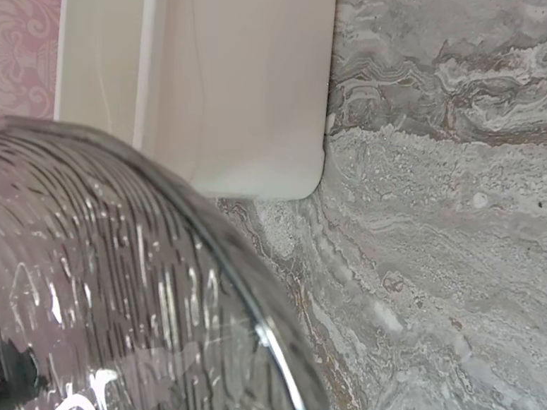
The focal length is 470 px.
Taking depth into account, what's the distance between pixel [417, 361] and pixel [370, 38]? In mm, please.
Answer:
about 255 mm
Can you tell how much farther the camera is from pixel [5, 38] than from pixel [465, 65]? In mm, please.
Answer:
about 391 mm
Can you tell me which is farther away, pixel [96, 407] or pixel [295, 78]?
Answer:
pixel [295, 78]
